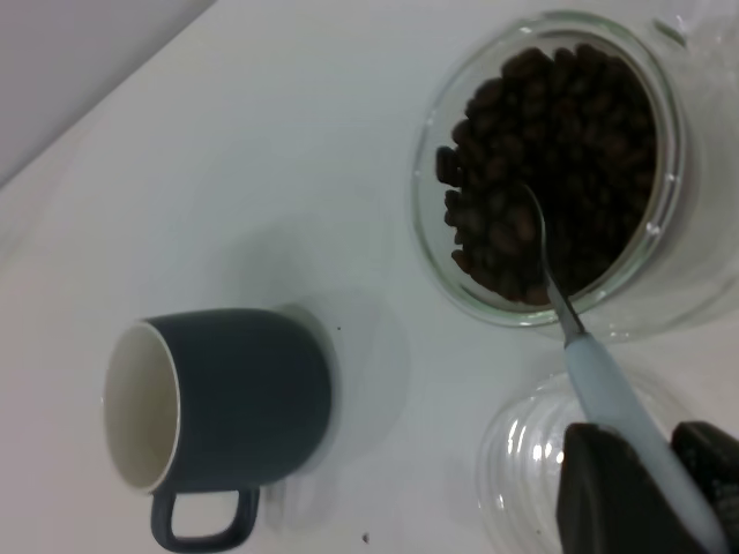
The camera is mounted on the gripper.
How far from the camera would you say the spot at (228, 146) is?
43.8 cm

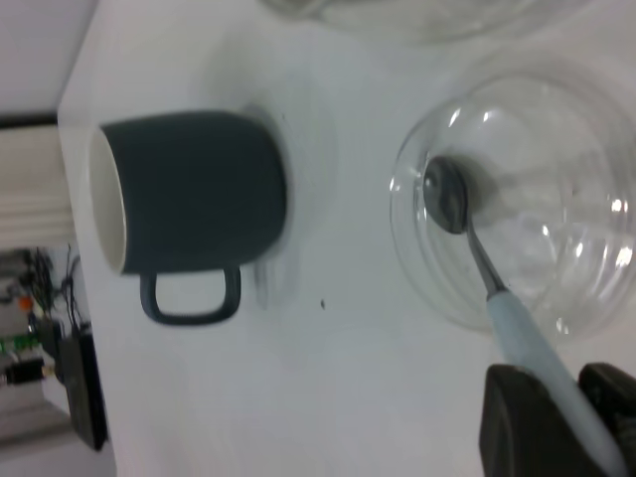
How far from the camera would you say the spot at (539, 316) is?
19.3 cm

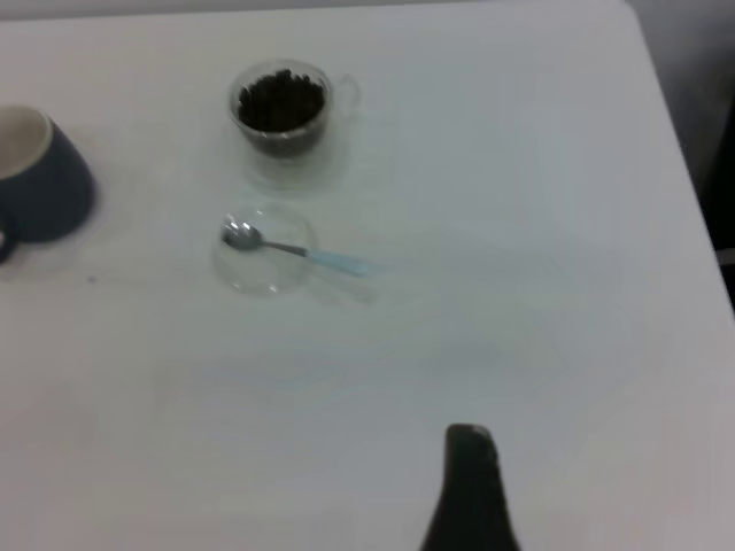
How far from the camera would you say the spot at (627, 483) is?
47.2 cm

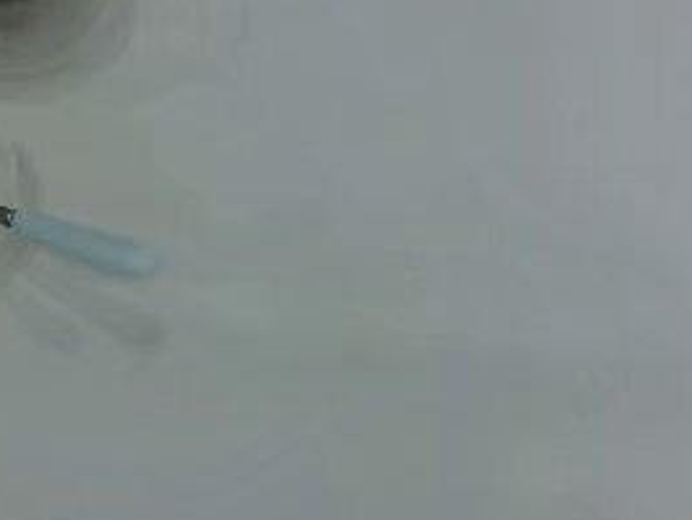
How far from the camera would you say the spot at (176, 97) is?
60.5 cm

